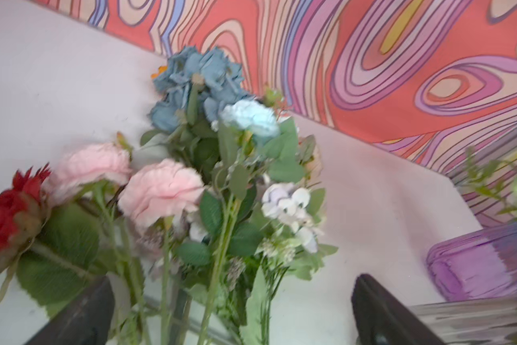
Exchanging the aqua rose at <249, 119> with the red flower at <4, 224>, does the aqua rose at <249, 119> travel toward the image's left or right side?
Left

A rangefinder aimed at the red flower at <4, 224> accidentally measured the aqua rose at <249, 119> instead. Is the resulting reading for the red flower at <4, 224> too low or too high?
Too high

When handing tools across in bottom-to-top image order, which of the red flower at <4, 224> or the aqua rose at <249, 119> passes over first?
The red flower

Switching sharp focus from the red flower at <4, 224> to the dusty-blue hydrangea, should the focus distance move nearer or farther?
Farther

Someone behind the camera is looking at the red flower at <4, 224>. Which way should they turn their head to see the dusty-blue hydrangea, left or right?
Right

